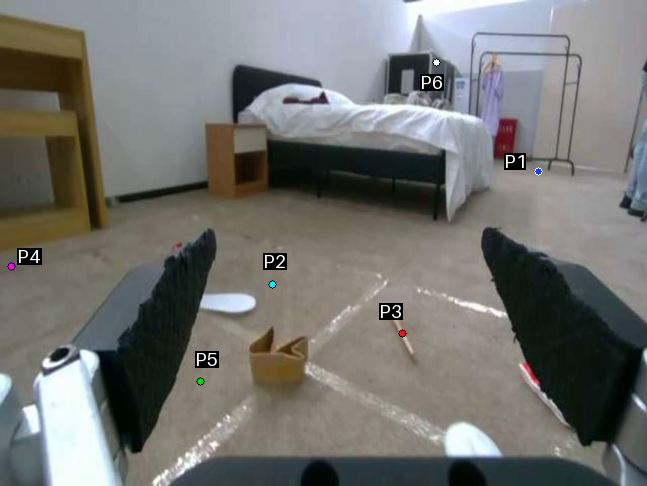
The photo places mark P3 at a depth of 1.00m.
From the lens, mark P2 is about 1.30m away.
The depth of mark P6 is 5.48m.
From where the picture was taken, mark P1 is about 4.43m away.
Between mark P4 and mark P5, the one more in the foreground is mark P5.
